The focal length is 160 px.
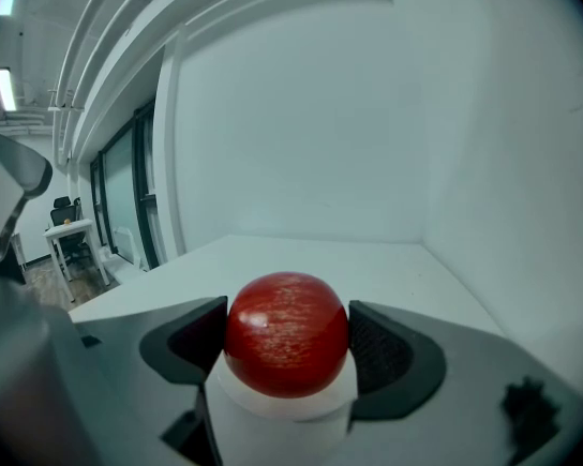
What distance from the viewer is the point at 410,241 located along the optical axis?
0.409m

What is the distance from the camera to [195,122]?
490 mm

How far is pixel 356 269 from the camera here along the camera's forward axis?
31.7cm

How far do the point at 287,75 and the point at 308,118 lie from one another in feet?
0.535

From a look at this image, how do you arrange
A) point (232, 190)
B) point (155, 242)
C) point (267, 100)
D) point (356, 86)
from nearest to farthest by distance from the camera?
1. point (356, 86)
2. point (267, 100)
3. point (232, 190)
4. point (155, 242)

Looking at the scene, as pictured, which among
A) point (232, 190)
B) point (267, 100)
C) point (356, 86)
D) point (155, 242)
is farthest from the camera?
point (155, 242)

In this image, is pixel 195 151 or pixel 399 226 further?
pixel 195 151

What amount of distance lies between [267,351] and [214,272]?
29.5 centimetres

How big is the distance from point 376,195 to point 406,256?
0.574 feet

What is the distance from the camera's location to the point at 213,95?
0.439 m

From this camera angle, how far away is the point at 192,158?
1.759 feet

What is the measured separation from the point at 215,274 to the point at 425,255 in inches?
19.20

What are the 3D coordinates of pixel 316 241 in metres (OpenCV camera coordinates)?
(0.075, 0.026, 0.480)

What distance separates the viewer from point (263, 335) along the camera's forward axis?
6.8 cm

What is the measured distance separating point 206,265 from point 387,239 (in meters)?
0.479

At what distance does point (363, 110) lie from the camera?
1.116ft

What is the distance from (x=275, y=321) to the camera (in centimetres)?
7.1

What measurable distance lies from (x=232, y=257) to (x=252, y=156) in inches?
12.30

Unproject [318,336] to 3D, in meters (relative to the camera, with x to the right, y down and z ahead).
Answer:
(0.013, 0.050, 0.071)

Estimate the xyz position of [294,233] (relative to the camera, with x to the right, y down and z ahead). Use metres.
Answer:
(0.008, 0.000, 0.502)

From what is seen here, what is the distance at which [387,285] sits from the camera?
0.835 ft

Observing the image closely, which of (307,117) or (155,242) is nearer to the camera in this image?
(307,117)
